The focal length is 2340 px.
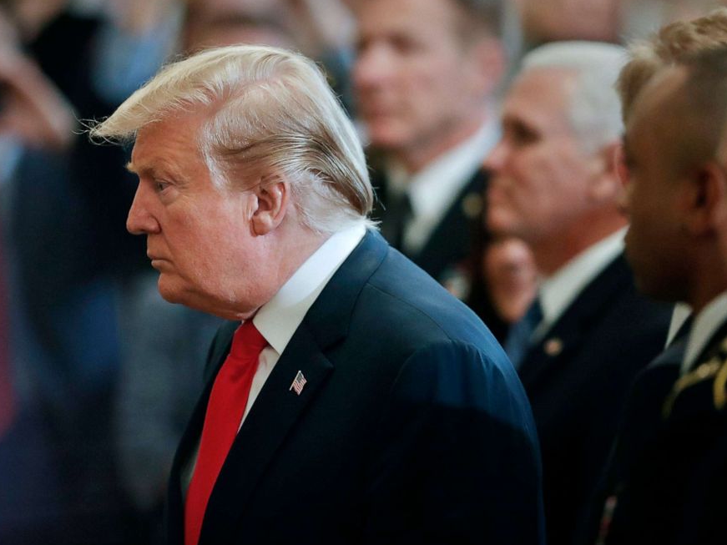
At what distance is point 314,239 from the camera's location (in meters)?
4.95

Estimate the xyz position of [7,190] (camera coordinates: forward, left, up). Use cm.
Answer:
(1280, 194, 45)

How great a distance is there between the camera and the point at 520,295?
28.8ft

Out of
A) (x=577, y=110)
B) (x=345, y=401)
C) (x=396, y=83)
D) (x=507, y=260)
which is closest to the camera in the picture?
(x=345, y=401)

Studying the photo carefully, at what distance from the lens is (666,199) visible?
3835mm

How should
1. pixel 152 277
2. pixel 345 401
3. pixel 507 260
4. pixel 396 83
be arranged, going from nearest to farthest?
pixel 345 401, pixel 507 260, pixel 396 83, pixel 152 277

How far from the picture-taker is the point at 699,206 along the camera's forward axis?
3.73 metres

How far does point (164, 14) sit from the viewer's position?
13.1m

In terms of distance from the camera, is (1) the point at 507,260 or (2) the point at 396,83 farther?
(2) the point at 396,83

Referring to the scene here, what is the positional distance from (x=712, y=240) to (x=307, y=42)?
370 inches

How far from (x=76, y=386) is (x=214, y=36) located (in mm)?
2148

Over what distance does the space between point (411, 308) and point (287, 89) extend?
56 cm

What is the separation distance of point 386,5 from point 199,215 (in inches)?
251

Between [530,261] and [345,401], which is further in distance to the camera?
[530,261]

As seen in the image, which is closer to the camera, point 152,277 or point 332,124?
point 332,124

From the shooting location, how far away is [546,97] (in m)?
7.54

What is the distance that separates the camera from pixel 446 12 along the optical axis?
35.4 feet

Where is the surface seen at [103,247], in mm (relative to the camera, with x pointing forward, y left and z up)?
(13000, 1441, 139)

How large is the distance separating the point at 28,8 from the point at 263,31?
148 cm

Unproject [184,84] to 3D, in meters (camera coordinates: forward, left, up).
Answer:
(4.87, 0.37, 0.39)

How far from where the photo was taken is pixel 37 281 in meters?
12.9

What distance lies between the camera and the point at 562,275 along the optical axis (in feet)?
23.3

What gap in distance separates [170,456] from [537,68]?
5396mm
